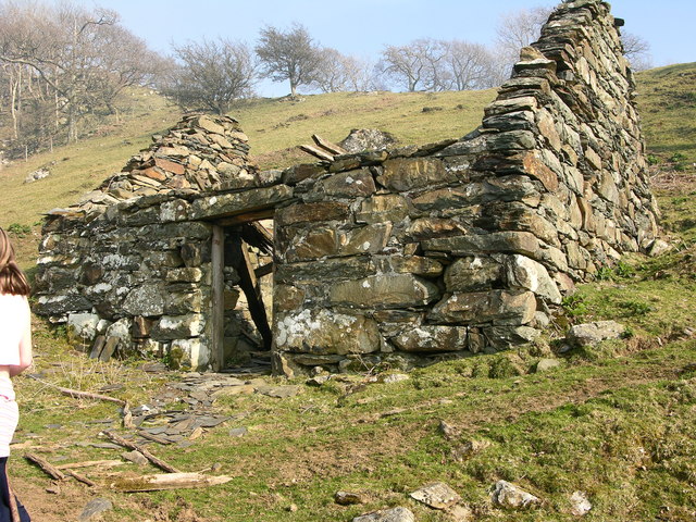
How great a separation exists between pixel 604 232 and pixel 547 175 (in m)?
1.88

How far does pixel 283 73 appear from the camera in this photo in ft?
145

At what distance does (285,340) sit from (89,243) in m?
3.72

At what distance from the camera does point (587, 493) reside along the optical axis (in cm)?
280

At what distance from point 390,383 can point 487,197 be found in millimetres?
1914

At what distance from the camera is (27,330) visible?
2500 millimetres

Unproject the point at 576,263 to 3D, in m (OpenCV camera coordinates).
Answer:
(2.40, 0.03, 6.33)

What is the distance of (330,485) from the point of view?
319cm

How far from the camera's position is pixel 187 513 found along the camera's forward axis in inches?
119

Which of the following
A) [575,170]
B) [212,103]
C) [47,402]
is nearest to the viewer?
[47,402]

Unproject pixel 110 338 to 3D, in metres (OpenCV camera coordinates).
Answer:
(-3.06, 1.00, 7.77)

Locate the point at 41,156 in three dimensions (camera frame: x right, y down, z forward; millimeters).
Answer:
(-16970, -5818, 33438)

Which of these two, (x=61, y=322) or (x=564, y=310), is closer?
(x=564, y=310)

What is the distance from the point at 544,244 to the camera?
18.4 ft

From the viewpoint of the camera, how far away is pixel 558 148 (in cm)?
625

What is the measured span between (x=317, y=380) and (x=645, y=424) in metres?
3.11

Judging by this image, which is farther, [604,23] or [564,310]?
[604,23]

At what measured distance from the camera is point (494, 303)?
5285 millimetres

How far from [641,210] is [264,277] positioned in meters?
5.68

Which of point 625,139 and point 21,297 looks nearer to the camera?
point 21,297

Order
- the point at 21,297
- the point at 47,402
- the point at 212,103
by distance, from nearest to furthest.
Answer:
the point at 21,297 < the point at 47,402 < the point at 212,103

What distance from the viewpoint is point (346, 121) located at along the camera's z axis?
25781mm

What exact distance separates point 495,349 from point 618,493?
249cm
